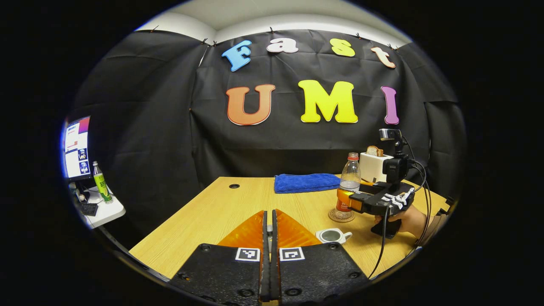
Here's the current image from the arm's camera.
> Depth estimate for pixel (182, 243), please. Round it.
0.21 metres
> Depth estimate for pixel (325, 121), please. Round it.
0.69 metres
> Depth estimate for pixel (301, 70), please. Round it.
0.68 metres
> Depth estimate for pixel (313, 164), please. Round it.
0.73 metres
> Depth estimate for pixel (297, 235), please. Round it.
0.09 metres
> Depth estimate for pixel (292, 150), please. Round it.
0.73 metres
